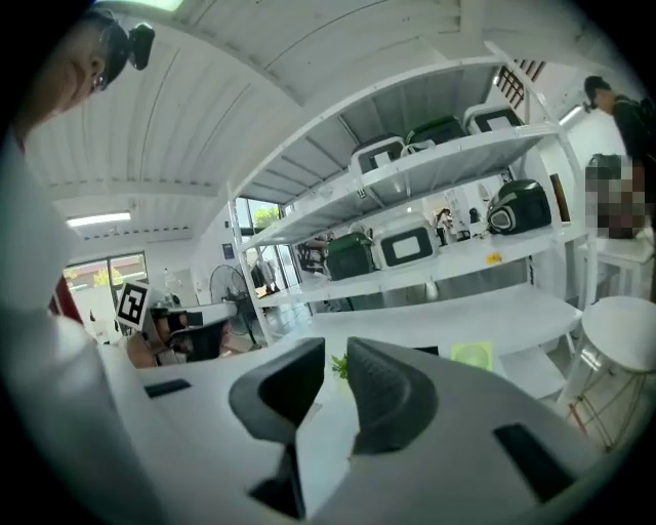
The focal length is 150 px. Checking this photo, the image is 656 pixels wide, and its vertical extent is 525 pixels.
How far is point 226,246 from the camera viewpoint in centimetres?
383.8

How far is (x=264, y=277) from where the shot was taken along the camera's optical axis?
4446mm

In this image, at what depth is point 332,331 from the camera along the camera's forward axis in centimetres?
109.7

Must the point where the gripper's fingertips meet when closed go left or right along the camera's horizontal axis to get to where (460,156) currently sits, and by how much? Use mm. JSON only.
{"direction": "right", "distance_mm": 518}

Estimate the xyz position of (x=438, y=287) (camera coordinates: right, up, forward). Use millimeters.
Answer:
(1809, -463, 2328)

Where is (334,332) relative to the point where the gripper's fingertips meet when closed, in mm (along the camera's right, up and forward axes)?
(22, -476, 963)

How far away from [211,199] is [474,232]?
542.1 cm

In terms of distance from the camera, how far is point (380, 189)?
28.27 inches

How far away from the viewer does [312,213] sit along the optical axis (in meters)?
0.735

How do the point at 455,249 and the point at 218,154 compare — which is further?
the point at 218,154

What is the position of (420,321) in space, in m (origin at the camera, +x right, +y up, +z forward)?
(0.561, -0.388, 0.869)

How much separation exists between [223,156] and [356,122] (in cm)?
194.4

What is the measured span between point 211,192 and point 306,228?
222.1cm

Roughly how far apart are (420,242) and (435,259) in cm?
10.6

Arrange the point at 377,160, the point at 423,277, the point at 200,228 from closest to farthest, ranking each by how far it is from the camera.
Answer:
the point at 423,277 → the point at 377,160 → the point at 200,228

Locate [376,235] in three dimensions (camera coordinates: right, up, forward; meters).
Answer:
(0.222, 0.128, 0.756)

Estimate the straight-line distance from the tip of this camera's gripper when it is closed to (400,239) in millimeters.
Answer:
706

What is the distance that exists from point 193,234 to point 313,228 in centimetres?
381.6

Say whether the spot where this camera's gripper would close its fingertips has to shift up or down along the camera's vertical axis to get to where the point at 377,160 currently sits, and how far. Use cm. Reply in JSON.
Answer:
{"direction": "up", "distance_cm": 54.4}

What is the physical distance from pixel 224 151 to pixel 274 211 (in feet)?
12.897

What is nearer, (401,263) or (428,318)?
(401,263)

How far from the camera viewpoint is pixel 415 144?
435 mm

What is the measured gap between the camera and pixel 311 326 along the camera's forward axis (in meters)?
1.297

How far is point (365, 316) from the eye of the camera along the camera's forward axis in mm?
1208

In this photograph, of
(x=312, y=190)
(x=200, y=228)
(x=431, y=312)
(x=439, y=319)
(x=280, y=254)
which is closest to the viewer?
(x=439, y=319)

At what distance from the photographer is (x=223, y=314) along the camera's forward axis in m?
0.200

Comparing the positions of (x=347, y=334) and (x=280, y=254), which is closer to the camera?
(x=347, y=334)
